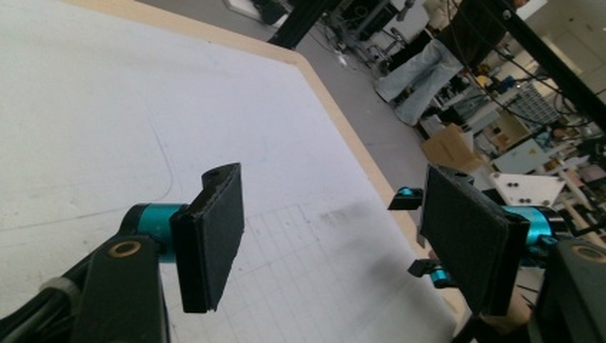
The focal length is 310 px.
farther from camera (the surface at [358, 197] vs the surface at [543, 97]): the surface at [543, 97]
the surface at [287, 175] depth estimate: 38 cm
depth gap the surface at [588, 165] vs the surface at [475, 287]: 392 cm
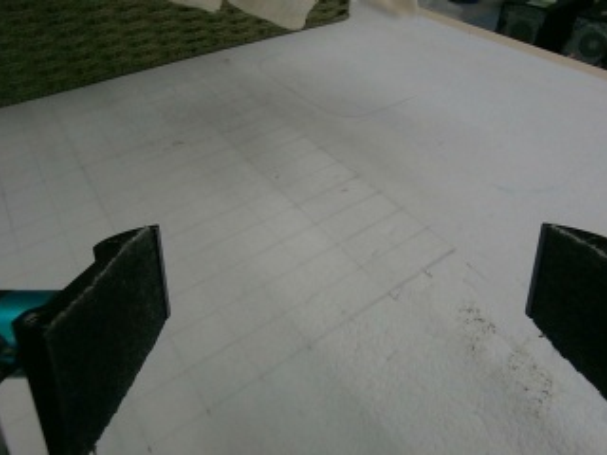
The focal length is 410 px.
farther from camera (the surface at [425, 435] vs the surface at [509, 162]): the surface at [509, 162]
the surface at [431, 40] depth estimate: 42 cm
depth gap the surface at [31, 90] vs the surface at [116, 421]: 19 cm
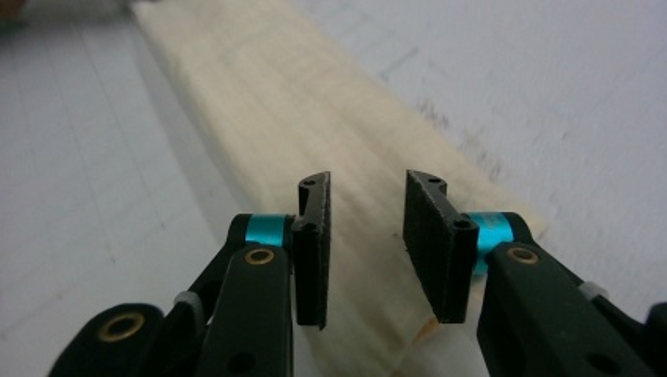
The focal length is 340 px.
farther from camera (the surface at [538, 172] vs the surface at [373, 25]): the surface at [373, 25]
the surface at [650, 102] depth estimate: 13 cm
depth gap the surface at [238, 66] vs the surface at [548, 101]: 5 cm
